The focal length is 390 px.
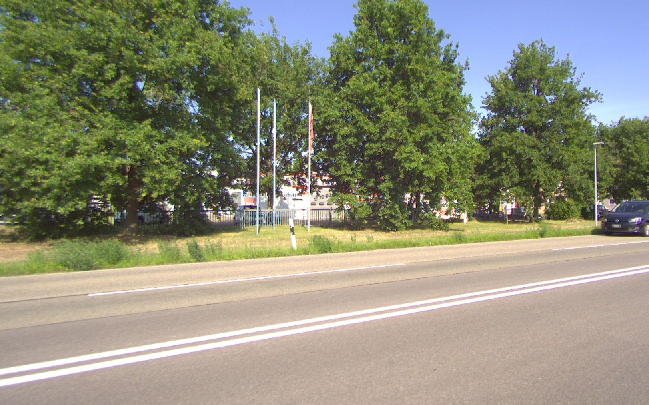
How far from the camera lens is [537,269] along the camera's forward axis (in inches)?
305

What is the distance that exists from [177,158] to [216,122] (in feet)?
13.8

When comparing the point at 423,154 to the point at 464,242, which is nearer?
the point at 464,242

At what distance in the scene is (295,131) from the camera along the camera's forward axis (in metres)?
26.3

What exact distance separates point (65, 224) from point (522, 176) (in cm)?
2827

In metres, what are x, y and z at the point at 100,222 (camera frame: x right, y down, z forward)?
(-10.83, 0.92, 19.67)

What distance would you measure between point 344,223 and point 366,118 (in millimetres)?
7555

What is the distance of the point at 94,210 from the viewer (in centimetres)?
1964

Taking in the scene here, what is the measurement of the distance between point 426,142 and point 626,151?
99.5 feet

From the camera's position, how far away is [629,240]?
45.0 ft

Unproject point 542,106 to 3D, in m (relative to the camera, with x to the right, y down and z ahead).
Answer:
(16.62, -7.04, 29.08)

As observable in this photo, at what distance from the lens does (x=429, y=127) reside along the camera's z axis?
20444mm

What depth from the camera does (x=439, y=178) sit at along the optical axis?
69.0 feet

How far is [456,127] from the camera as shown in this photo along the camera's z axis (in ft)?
93.8

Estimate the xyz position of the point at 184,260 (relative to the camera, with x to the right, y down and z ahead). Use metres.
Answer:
(-3.51, 1.40, 10.12)

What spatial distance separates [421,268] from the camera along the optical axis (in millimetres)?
8195

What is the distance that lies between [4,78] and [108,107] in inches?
126

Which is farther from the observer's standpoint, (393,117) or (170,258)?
(393,117)

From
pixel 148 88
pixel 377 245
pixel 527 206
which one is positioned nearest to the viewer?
pixel 377 245

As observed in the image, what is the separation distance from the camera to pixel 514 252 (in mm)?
10617

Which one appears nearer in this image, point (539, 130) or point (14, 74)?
point (14, 74)

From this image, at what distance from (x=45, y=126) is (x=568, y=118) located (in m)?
30.3

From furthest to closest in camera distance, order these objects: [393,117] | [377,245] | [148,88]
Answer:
[393,117], [148,88], [377,245]
